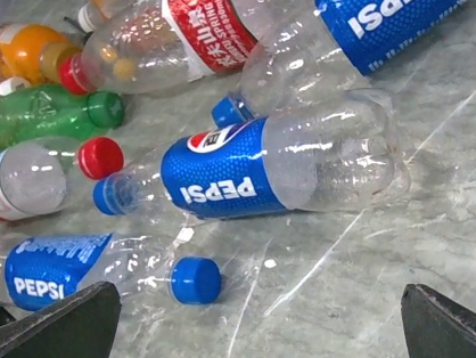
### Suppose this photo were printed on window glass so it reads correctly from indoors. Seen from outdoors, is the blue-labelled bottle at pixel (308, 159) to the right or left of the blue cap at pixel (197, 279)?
left

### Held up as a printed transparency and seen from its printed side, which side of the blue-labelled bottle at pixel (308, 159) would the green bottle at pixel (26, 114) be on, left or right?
left

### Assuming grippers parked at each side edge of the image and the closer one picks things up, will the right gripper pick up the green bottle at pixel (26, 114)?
no

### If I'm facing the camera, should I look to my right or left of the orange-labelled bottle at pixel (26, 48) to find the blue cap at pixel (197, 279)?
left

